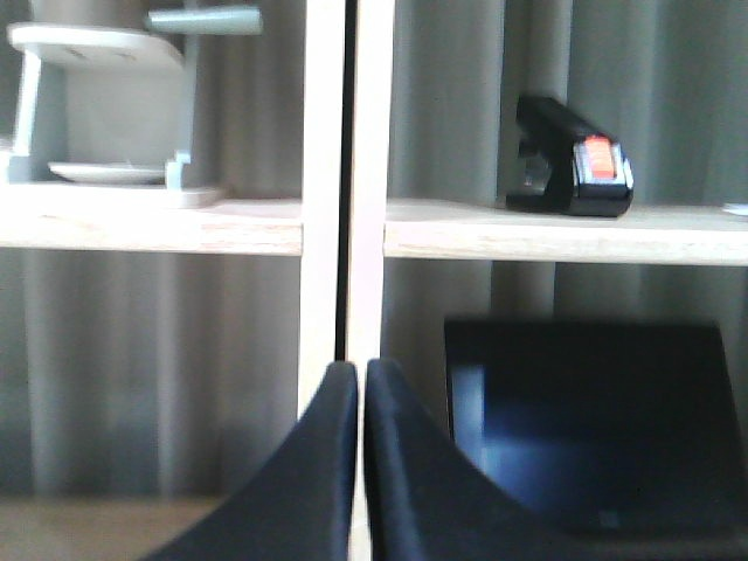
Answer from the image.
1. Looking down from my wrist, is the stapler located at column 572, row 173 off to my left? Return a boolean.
false
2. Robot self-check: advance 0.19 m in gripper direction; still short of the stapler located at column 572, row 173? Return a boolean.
true
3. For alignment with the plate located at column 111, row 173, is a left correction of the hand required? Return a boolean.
true
